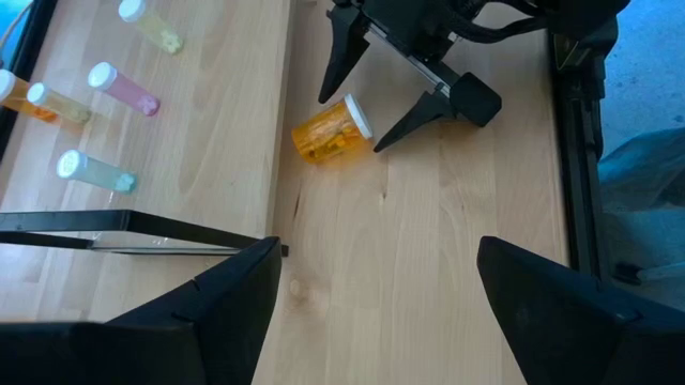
**Question:** Relative to the white cap near (103, 74), is steering to the right a move away from or toward it? Return JSON.
**Answer:** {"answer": "away from"}

**Question:** Someone behind the camera is looking at the orange bottle near (336, 129). Which way should they turn their head to see the white cap near (103, 74), right or left? Return JSON.
**Answer:** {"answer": "left"}

**Question:** If the gripper were directly over the small bottle near (79, 167) but should be over the orange bottle near (336, 129), which way should it shift to correct the error, right or left? Return JSON.
**Answer:** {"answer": "right"}

**Question:** A scanner reads this picture one horizontal line at a time, beginning with the bottom line. Which of the small bottle near (79, 167) or the white cap near (103, 74) does it reach first? Return JSON.
**Answer:** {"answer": "the small bottle"}

